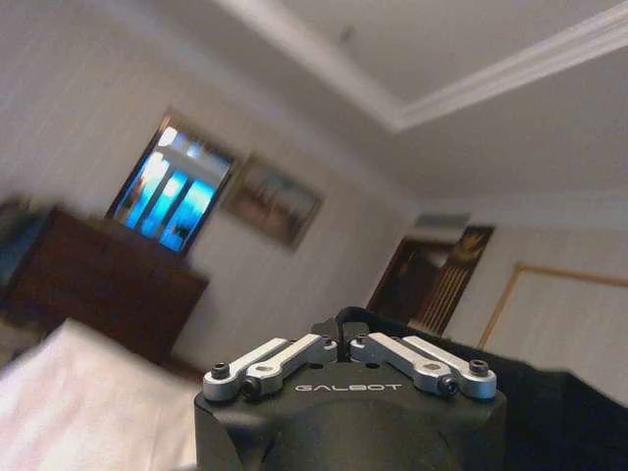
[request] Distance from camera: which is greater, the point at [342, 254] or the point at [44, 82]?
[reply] point at [342, 254]
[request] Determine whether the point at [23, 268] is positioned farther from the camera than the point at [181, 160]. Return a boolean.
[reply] false
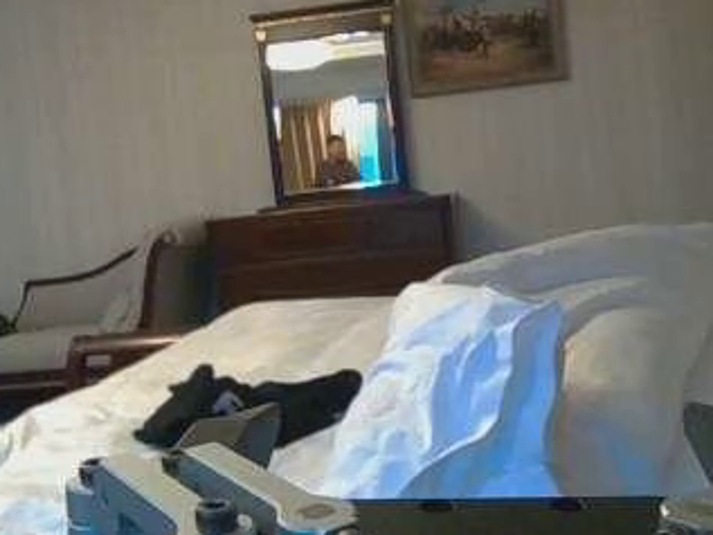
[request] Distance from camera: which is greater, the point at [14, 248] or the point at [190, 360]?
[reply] point at [14, 248]
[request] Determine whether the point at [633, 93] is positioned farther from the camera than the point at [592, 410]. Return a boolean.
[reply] true
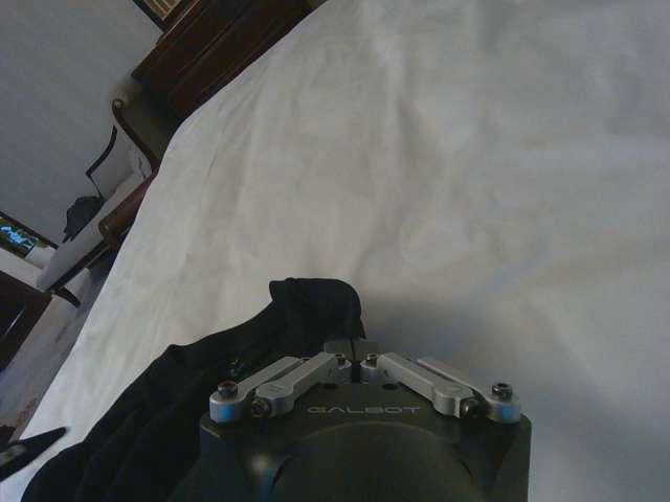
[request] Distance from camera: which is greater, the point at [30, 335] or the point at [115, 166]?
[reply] point at [30, 335]
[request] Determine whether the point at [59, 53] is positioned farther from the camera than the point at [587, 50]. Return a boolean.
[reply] true
